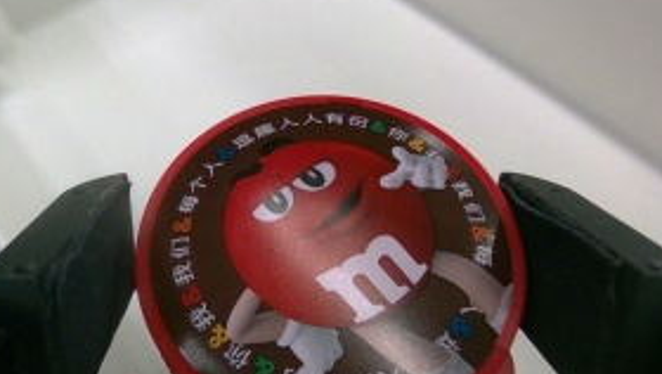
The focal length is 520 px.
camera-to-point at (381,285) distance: 6.9 cm.
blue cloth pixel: No blue cloth in this image.
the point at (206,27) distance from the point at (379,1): 8.0 cm.
